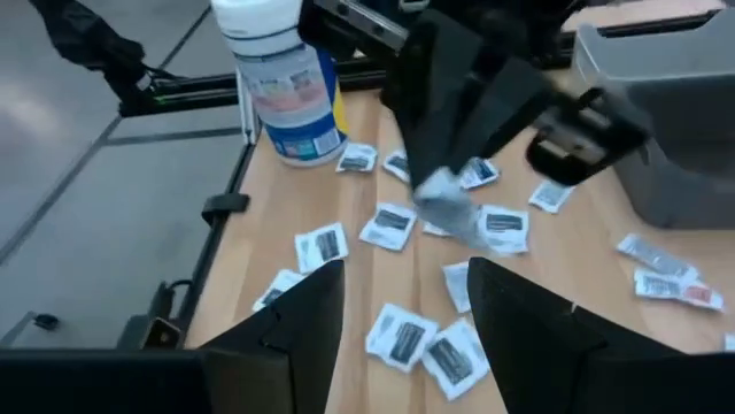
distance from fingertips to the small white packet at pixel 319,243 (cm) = 31
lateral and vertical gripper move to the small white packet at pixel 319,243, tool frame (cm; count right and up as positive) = -6, -12
